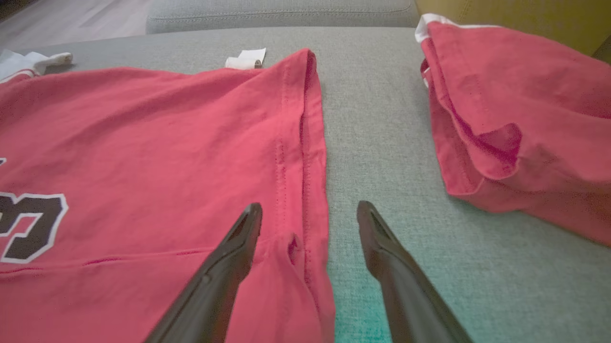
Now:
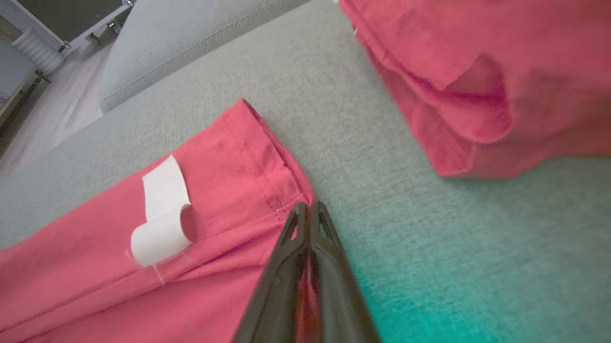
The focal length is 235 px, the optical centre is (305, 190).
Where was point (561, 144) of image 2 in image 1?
[534, 202]
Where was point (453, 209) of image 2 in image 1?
[449, 219]
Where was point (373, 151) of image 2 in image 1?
[405, 160]
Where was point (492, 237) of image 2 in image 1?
[468, 246]
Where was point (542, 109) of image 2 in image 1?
[534, 171]
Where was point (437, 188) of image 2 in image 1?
[443, 202]
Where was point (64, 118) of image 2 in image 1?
[84, 17]
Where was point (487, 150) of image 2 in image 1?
[490, 185]
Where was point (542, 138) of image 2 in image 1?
[526, 192]
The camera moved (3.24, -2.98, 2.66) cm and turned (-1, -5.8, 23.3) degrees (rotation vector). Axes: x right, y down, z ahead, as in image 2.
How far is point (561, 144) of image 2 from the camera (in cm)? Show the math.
Match in image 1: (534, 202)
Lens distortion: too large to triangulate
Estimated depth ≈ 8.3 cm
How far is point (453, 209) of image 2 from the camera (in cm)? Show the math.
Match in image 1: (449, 219)
Lens distortion: small
Corrected for the turn = (449, 219) rotated by (1, 5.8, -23.3) degrees = (482, 148)
Disparity in y = 148 - 209 = -61 px
Pixels from centre = 148 - 190 = -42 px
Depth = (focal length × move down - pixels from centre × move ahead) / disparity = (235 × (-2.98) - (-42) × 2.66) / (-61) = (-700.3 - (-111.72)) / (-61) = -588.58 / (-61) = 9.6 cm
